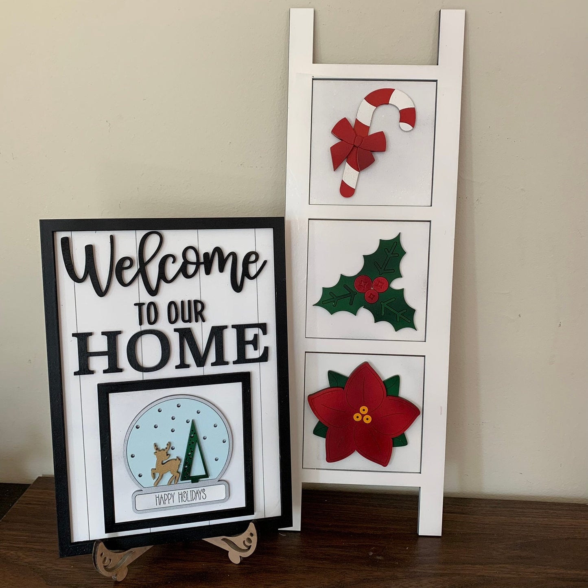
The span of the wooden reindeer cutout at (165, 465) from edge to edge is 2.4 centimetres.
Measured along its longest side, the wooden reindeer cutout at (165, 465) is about 3.4 centimetres.
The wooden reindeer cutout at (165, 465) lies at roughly 55.1 centimetres from the camera.
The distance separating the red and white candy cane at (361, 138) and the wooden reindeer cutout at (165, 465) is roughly 31.0 centimetres.
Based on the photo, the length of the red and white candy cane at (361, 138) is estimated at 9.8 centimetres.
